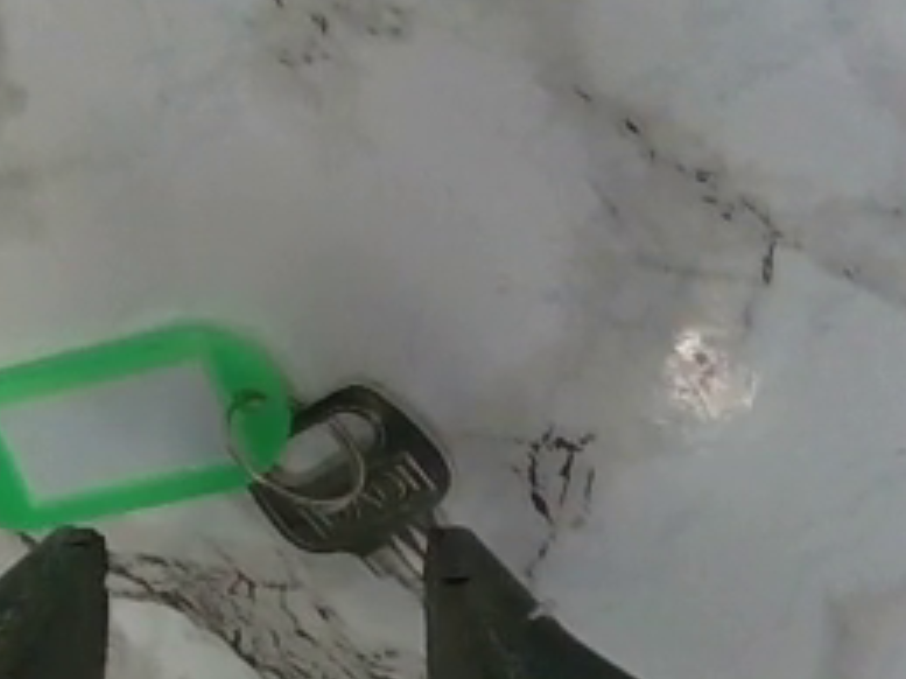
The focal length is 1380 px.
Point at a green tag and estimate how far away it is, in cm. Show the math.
Location: (155, 418)
Edges: (90, 346), (125, 507)
Span in the image = √((125 - 90)² + (507 - 346)²) = 165 px
Real span ≈ 2.1 cm
Distance = focal length × real span / span in the image = 1380 × 2.1 / 165 = 17.6 cm
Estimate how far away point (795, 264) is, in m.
0.146
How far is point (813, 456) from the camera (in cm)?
15.8
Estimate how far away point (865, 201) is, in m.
0.142
